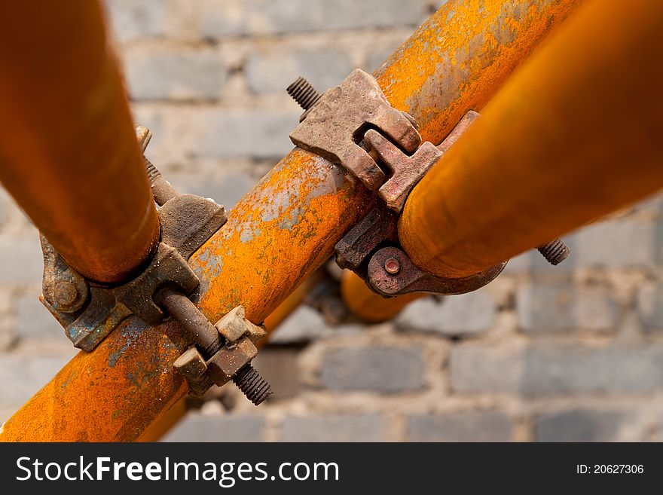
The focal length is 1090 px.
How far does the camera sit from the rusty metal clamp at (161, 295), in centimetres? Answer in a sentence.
The distance from the camera to the rusty metal clamp at (161, 295) comes out to 52.8cm.
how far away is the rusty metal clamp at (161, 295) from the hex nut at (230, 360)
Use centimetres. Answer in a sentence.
The estimated distance from the rusty metal clamp at (161, 295) to the hex nut at (230, 360) is 4.6cm.
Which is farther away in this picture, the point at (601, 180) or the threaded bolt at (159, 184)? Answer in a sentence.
Checking the point at (601, 180) against the threaded bolt at (159, 184), the farther from the camera turns out to be the threaded bolt at (159, 184).
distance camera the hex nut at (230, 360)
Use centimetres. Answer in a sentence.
The depth of the hex nut at (230, 360) is 53.2cm.
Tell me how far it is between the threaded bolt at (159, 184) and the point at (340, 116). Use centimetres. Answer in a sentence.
Measured point to point, the threaded bolt at (159, 184) and the point at (340, 116) are 10.3cm apart.
